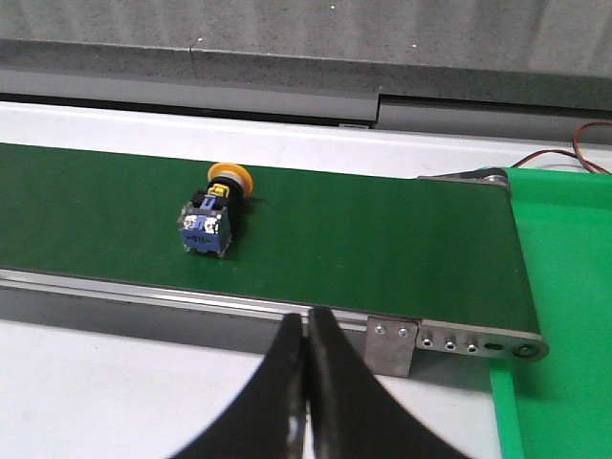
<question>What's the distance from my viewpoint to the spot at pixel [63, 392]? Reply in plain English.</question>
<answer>That's 12.8 inches.</answer>
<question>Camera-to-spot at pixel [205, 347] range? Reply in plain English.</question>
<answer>Roughly 13.8 inches.</answer>
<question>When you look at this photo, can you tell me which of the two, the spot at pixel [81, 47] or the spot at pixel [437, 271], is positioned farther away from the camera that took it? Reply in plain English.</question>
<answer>It's the spot at pixel [81, 47].</answer>
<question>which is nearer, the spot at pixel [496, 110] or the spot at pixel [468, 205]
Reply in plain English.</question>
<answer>That would be the spot at pixel [468, 205].</answer>
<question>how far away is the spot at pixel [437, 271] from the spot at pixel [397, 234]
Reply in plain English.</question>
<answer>~1.6 inches</answer>
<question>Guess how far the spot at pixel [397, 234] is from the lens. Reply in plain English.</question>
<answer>It's 13.5 inches away.</answer>
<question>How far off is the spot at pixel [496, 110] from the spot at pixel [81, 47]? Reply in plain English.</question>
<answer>My estimate is 18.3 inches.</answer>
